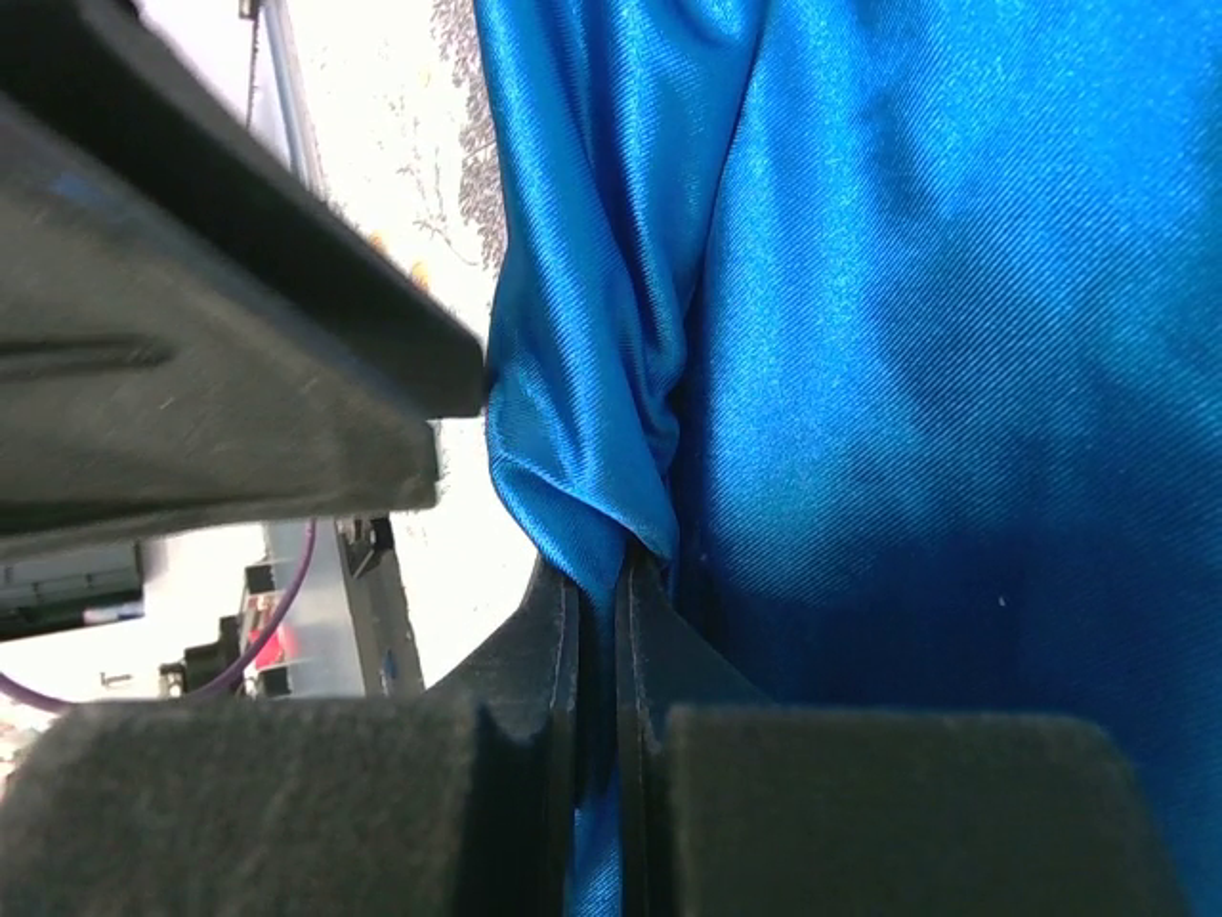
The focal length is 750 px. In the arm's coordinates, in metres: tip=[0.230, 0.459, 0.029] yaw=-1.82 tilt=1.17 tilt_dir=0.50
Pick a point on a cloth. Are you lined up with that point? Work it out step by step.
Cloth: at (860, 310)
Going straight down, the gripper lands at: (651, 556)
Gap right in the picture ~ 0.051 m
Gap up in the picture ~ 0.046 m
Picture right, in the arm's axes = (cos(yaw), sin(yaw)) = (cos(-1.82), sin(-1.82)) = (-0.247, -0.969)
Picture up, in the arm's axes = (-sin(yaw), cos(yaw)) = (0.969, -0.247)
Move = gap right * picture right + gap up * picture up = 0.051 * (-0.247, -0.969) + 0.046 * (0.969, -0.247) = (0.032, -0.061) m
Goal = tip + move = (0.230, 0.459) + (0.032, -0.061) = (0.262, 0.398) m
Length of the move = sqrt(0.032**2 + (-0.061)**2) = 0.069 m
Lined up (within 0.02 m)? 0.069 >= 0.02, so no
